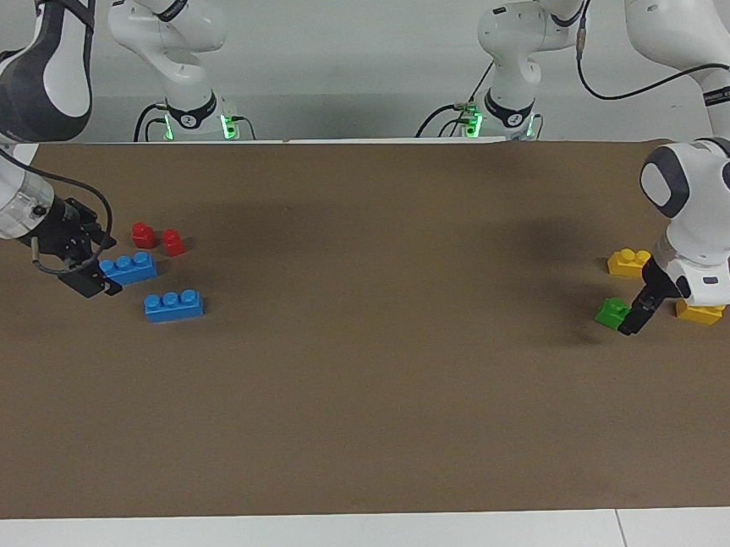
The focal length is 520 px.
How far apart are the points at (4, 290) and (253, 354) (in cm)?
50.2
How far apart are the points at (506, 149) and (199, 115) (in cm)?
75.2
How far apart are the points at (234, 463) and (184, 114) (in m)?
0.838
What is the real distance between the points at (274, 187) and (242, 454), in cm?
56.9
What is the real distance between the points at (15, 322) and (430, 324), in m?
0.764
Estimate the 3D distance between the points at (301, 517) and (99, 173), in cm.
85.1
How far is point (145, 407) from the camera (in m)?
0.871
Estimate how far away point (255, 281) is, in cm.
101.5
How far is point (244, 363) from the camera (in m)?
0.920
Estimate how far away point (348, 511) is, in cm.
78.1
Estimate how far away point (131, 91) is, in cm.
185.0
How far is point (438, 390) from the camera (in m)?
0.896
